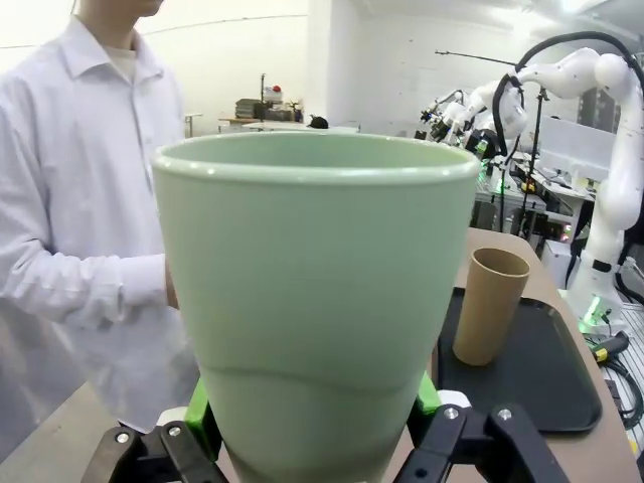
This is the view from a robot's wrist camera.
Operator: Camera distance of point (419, 464)?
(1) 2.9 inches
(2) 1.5 inches
Robot: (1)
Operator: I'm trying to tell which is farther from the camera, point (303, 74) or point (100, 423).
(1) point (303, 74)
(2) point (100, 423)
Robot: (1)
Operator: Which has more distance from the camera: point (231, 46) or point (489, 279)?
(1) point (489, 279)
(2) point (231, 46)
Robot: (2)
Operator: closer one? point (469, 288) / point (528, 312)
(1) point (469, 288)
(2) point (528, 312)
Robot: (1)
